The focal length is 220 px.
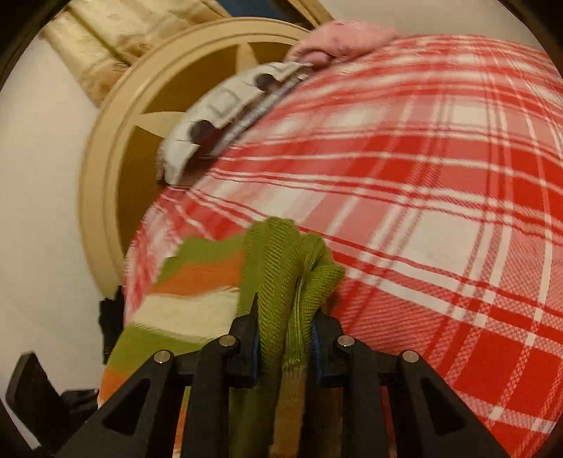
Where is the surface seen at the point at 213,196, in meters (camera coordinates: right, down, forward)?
(-0.112, -0.074, 0.328)

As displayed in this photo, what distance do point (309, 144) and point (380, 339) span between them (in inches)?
9.22

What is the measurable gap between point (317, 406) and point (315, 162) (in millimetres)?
211

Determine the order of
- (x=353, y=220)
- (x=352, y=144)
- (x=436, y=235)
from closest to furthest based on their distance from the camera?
(x=436, y=235), (x=353, y=220), (x=352, y=144)

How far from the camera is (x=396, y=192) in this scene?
0.130 metres

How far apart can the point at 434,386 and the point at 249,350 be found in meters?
0.069

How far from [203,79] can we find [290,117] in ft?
2.092

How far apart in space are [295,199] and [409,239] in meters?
0.110

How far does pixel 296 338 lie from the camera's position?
89 millimetres

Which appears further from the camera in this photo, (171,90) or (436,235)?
(171,90)

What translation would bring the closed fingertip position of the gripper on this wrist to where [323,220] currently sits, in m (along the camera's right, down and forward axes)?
(0.028, -0.053, 0.027)

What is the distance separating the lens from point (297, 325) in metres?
0.092

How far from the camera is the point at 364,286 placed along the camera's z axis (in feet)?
0.352

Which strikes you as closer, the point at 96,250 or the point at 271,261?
the point at 271,261

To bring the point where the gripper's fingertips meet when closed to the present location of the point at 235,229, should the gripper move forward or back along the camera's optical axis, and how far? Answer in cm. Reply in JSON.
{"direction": "forward", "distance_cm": 9.0}

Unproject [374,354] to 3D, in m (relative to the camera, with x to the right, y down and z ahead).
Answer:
(0.035, 0.043, 0.071)

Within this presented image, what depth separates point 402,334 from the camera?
81 mm

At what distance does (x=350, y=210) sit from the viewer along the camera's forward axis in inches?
5.74

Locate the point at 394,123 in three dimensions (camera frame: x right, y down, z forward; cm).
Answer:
(11.3, -12.1, 17.5)

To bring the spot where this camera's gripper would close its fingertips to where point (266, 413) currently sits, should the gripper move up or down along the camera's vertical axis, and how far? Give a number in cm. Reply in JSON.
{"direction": "down", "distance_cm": 3.9}

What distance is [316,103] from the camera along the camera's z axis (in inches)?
13.14

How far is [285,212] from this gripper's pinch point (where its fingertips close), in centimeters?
8.6

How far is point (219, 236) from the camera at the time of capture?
0.229m

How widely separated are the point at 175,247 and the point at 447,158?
0.346 m

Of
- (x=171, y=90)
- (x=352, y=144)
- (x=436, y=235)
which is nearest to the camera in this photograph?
(x=436, y=235)

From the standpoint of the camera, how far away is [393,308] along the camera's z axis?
0.091 metres

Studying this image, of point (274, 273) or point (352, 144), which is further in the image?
point (352, 144)
